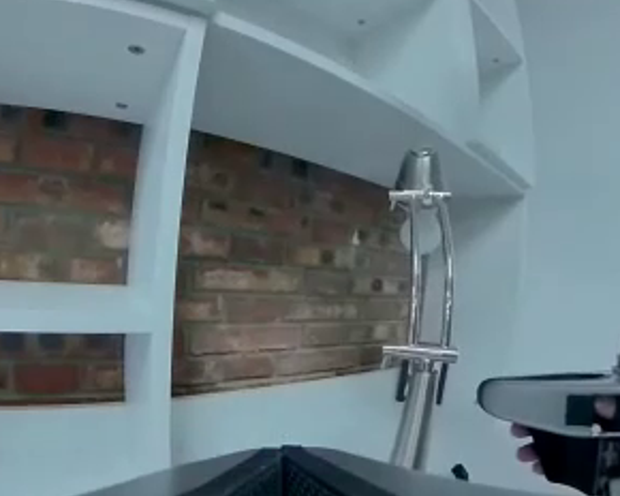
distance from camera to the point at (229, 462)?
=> 0.086m
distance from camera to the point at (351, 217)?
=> 0.747m
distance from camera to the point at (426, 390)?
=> 0.231m
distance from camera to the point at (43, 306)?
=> 0.183m
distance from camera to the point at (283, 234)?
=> 0.637m
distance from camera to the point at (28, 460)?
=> 0.282m
